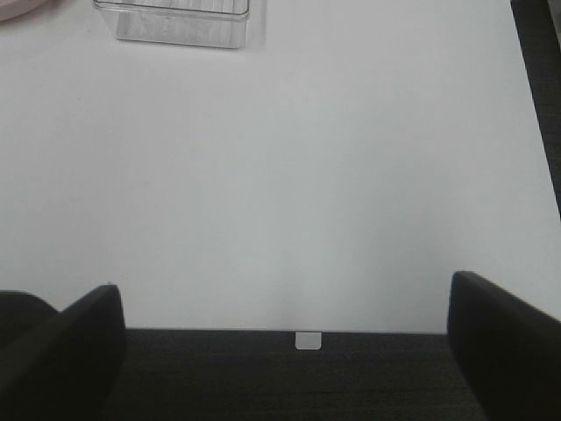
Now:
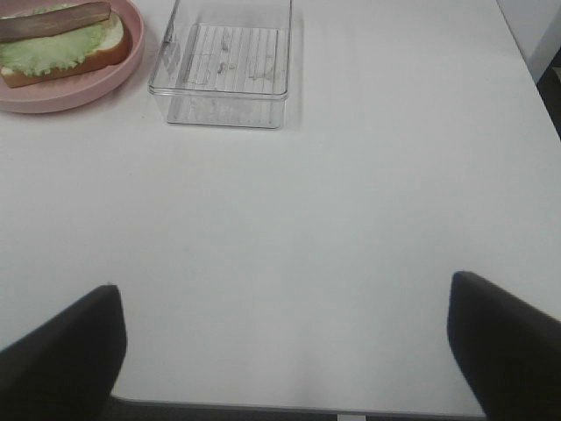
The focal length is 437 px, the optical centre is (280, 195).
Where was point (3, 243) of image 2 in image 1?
out of view
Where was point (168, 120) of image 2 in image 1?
[117, 36]
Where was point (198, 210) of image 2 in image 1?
[156, 141]
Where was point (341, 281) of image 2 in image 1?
[299, 217]
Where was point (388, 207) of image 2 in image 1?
[350, 140]
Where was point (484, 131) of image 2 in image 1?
[452, 57]
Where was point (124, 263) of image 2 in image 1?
[81, 198]
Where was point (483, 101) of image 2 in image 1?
[455, 22]
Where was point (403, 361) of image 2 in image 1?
[353, 290]
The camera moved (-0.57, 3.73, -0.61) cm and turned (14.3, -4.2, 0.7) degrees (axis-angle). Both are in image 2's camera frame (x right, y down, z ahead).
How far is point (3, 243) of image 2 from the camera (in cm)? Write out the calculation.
Match in image 1: out of view, so can't triangulate
Depth by eye ≈ 36.5 cm
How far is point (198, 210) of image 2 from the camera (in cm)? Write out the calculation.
Match in image 1: (156, 141)
Lens distortion: small
Without the rotation = (156, 141) rotated by (-14.3, 4.2, -0.7) degrees = (190, 252)
Parallax in y = 252 − 210 = 42 px
Pixels from centre = 252 − 195 = 57 px
Depth = (focal length × move down − pixels from centre × move ahead) ÷ parallax = (437 × 3.73 − 57 × (-0.61)) ÷ 42 = (1630.01 − (-34.77)) ÷ 42 = 1664.78 ÷ 42 = 39.6 cm
